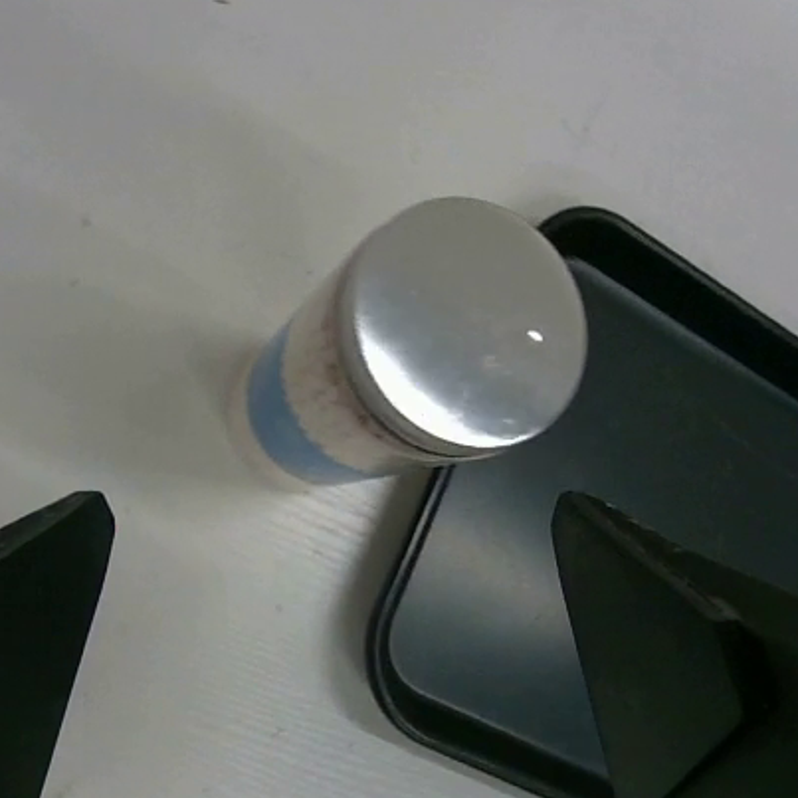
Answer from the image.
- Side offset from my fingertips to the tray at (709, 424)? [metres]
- right: 0.179m
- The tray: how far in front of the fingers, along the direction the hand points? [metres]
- around 0.156m
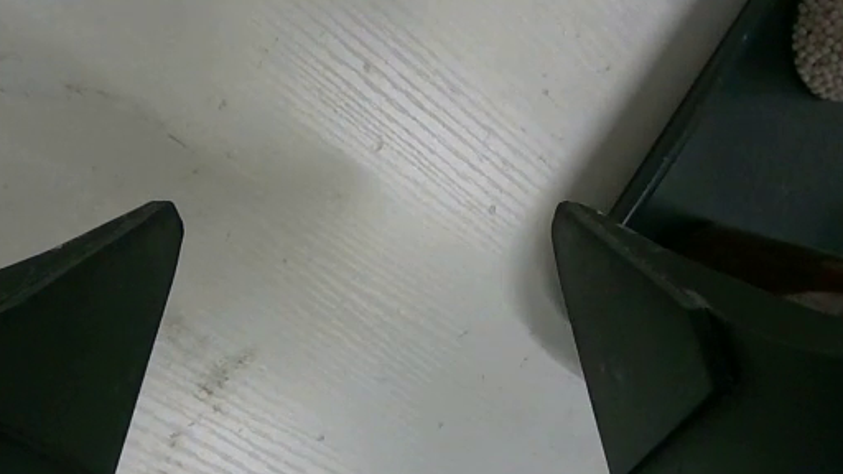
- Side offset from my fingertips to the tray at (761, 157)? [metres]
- right: 0.165m
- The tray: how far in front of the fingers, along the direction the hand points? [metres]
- around 0.087m
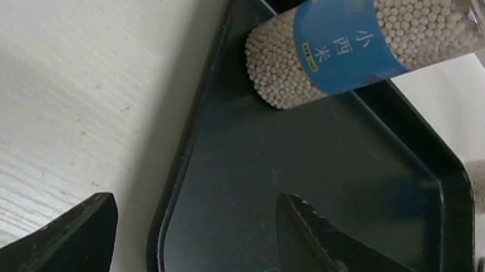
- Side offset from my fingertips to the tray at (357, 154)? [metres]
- right: 0.121m
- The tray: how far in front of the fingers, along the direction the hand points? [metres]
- around 0.158m
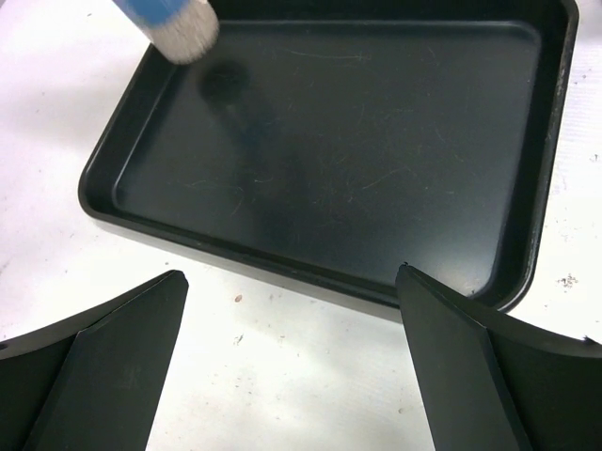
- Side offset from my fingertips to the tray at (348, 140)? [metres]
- right: 0.040m
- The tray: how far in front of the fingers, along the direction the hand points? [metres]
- around 0.144m
